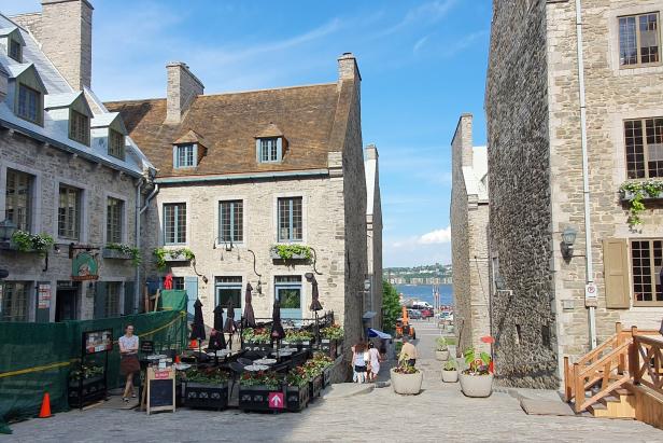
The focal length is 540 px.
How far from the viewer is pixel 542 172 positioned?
14336 millimetres

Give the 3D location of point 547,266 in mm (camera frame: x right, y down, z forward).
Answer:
(5582, 1169, 14070)

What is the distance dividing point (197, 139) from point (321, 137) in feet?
16.2

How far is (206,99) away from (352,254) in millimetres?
10166

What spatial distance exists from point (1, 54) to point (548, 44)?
15621 millimetres

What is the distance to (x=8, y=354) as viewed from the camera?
1022cm

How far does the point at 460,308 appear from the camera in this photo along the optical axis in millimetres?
33969

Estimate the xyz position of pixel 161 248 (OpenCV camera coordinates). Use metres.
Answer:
(-6.57, 1.04, 21.09)

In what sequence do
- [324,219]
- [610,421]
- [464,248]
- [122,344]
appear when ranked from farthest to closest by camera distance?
[464,248]
[324,219]
[122,344]
[610,421]

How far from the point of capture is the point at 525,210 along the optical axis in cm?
1598

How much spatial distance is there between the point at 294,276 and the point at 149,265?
5.83 metres

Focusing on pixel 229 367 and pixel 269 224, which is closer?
pixel 229 367

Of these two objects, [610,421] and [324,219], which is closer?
[610,421]

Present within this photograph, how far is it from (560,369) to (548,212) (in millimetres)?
3882

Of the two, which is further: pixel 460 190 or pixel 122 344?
pixel 460 190

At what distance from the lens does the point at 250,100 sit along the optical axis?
80.4 feet

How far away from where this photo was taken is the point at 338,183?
64.5 ft

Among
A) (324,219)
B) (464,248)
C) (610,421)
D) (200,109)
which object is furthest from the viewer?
(464,248)

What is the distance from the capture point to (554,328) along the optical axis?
1345cm

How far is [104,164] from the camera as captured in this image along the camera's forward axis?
18.1 meters

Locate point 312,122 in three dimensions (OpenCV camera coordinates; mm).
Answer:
(-770, -4048, 22234)

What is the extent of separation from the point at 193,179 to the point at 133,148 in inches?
118

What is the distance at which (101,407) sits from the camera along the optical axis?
37.8 ft
